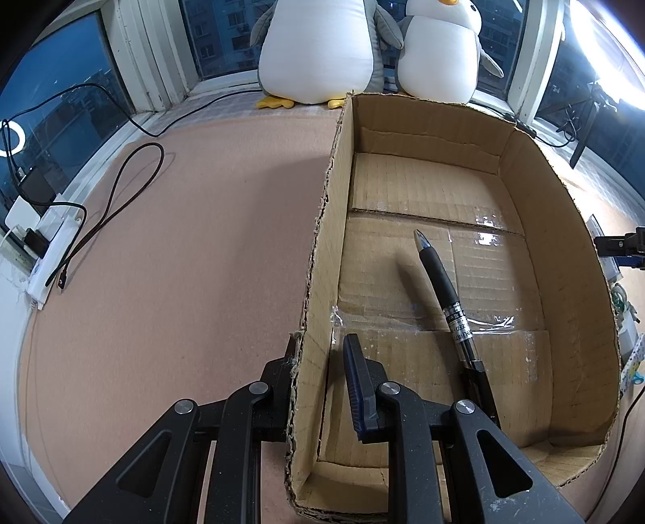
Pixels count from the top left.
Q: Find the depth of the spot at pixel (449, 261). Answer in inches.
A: 6.0 inches
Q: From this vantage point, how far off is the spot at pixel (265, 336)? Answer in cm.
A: 14.0 centimetres
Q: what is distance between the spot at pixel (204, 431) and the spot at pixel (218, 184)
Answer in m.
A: 0.208 metres
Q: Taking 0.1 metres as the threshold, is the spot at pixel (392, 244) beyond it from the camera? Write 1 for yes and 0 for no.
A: 1
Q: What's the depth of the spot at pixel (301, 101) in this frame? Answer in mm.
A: 275 millimetres
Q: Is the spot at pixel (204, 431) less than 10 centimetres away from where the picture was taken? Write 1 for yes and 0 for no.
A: 1
